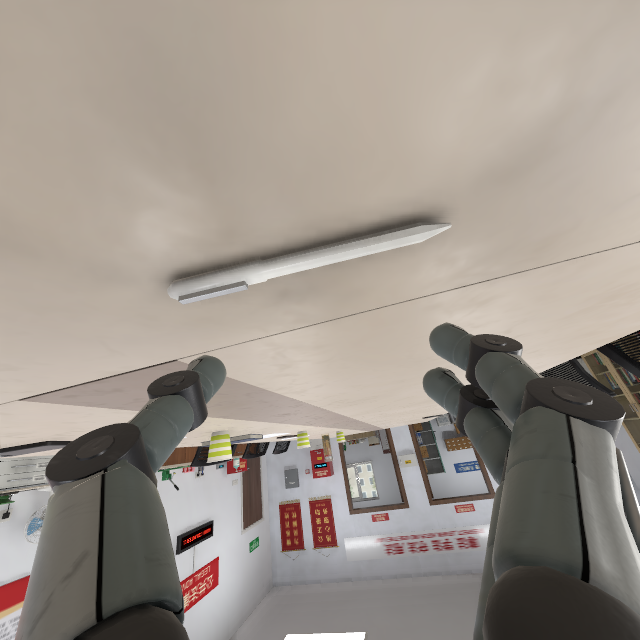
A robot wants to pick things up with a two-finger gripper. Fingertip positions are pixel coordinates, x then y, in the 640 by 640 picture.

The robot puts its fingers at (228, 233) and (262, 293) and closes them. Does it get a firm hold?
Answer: Yes

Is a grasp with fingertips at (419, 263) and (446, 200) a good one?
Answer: No

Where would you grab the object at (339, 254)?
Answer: [[293, 233], [307, 272]]

